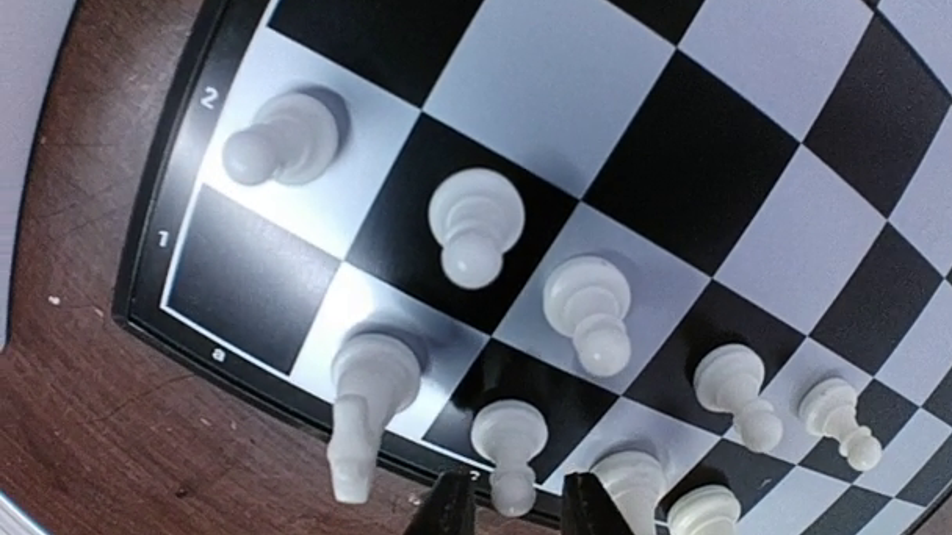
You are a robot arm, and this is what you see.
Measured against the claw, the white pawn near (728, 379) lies right.
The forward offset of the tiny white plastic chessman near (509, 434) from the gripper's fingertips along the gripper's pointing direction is 1.1 centimeters.
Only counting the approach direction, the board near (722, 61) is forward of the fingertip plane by 2.7 centimeters.
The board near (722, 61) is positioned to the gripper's right.
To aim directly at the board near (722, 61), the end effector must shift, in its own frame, up.
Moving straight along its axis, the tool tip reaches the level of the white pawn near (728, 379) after 1.5 centimeters.
